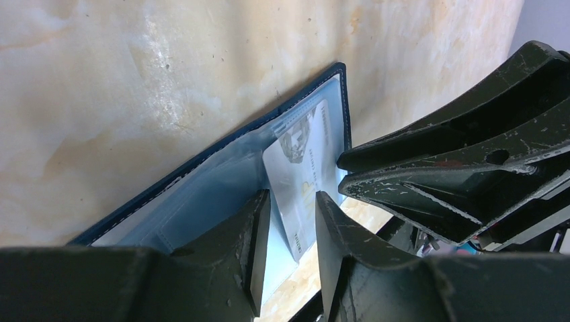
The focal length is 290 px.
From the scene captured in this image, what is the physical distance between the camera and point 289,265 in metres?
0.191

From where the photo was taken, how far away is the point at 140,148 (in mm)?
103

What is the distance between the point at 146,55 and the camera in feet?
0.312

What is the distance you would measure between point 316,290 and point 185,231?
161mm

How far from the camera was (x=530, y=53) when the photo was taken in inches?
5.76

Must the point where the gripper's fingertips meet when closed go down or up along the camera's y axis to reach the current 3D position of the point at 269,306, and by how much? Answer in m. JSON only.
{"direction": "down", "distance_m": 0.081}

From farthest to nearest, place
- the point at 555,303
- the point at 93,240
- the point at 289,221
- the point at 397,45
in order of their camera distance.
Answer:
the point at 397,45 → the point at 289,221 → the point at 93,240 → the point at 555,303

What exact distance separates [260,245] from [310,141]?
0.070 metres

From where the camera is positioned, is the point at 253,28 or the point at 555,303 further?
the point at 253,28

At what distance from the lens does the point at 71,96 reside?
0.084 meters

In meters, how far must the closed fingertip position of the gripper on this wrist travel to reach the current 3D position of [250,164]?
0.028

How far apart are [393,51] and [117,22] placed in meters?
0.186

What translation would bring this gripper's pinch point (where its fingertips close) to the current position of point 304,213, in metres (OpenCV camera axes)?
(0.009, 0.013, 0.028)

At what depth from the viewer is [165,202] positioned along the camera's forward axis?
11.4 cm

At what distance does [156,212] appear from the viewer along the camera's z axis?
0.368ft

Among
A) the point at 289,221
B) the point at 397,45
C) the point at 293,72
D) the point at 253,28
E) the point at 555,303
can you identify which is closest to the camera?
the point at 555,303

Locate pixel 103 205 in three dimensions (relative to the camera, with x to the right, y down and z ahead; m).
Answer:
(-0.064, 0.015, 0.100)

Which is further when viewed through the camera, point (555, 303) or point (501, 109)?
point (501, 109)

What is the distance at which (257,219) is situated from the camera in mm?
109

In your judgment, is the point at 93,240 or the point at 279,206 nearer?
the point at 93,240

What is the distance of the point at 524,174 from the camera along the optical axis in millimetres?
139

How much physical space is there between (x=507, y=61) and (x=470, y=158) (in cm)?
6.2

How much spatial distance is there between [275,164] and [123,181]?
2.68 inches

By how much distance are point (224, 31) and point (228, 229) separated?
2.96 inches

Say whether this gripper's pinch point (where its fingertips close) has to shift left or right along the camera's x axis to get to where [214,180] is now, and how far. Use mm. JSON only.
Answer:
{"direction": "left", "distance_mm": 33}

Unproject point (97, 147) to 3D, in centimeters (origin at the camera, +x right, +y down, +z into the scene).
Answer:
(-6.2, -0.4, 9.3)

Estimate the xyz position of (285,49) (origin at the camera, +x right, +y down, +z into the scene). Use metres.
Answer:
(-0.002, -0.053, 0.138)
